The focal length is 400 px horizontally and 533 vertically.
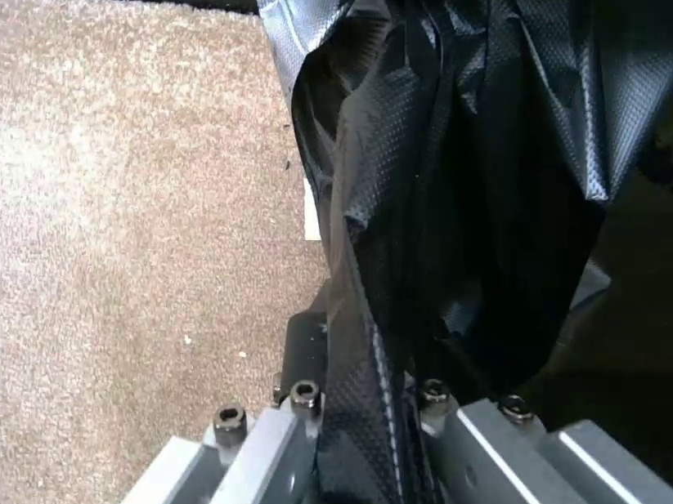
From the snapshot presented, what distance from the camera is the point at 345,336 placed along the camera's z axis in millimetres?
106

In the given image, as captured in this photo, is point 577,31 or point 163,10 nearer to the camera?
point 577,31

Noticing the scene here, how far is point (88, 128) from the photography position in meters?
0.388

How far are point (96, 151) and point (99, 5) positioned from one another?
140 millimetres

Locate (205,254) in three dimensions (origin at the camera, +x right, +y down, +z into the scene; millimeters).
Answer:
(-121, 2, 365)

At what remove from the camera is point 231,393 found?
1.088ft

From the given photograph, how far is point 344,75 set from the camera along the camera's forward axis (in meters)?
0.135

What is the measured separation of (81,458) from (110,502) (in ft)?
0.121

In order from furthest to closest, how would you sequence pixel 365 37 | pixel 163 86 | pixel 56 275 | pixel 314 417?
1. pixel 163 86
2. pixel 56 275
3. pixel 365 37
4. pixel 314 417

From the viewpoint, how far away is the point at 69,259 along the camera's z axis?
0.349 metres

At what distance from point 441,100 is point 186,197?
31.4cm

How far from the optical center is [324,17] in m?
0.131

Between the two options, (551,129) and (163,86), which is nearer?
(551,129)

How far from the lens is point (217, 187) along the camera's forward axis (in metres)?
0.385

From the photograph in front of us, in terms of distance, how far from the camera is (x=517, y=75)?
116 mm

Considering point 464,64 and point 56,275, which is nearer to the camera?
point 464,64

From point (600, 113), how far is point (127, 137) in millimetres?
400

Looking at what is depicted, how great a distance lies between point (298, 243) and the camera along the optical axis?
1.234 ft

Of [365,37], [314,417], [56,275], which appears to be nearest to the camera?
[314,417]

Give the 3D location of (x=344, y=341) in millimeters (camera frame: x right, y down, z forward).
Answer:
(2, 18, 106)

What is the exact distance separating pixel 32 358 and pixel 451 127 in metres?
0.367

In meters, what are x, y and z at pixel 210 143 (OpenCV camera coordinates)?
(-0.126, -0.081, 0.398)

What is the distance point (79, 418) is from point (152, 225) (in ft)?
0.455
